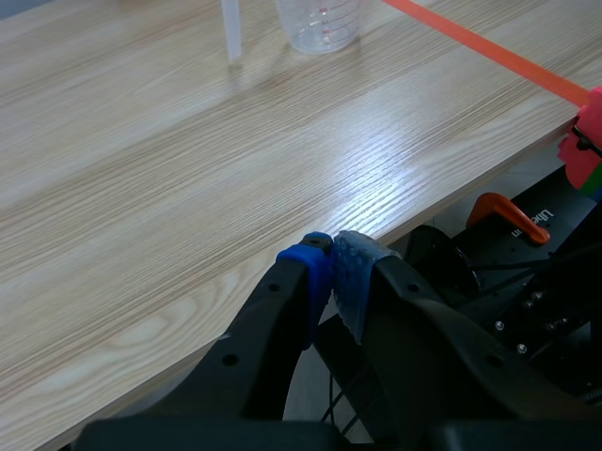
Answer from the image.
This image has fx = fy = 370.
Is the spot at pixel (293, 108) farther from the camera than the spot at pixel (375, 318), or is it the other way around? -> spot at pixel (293, 108)
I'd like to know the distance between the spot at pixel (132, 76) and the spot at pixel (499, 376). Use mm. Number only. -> 435
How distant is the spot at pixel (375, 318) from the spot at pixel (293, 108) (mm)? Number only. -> 259
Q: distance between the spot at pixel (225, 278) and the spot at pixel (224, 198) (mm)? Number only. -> 67
